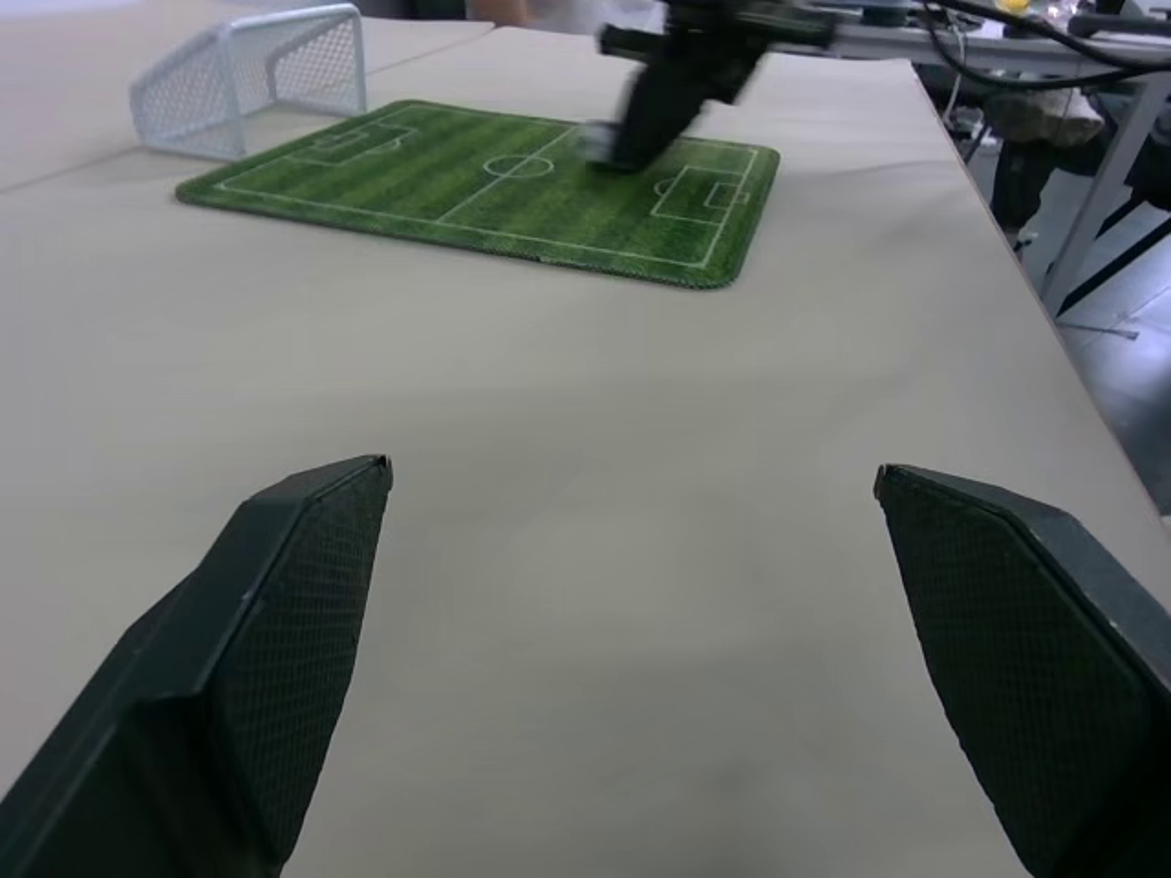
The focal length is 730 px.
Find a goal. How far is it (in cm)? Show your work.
Position in the image: (299, 59)
Edges: (133, 123), (361, 47)
Size in pixels = √((361 − 133)² + (123 − 47)²) = 240 px
Physical size ≈ 12.3 cm
Distance from the camera = focal length × physical size / size in pixels = 730 × 12.3 / 240 = 37.4 cm
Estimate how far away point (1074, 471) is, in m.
0.172
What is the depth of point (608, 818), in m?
0.099
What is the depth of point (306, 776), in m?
0.071
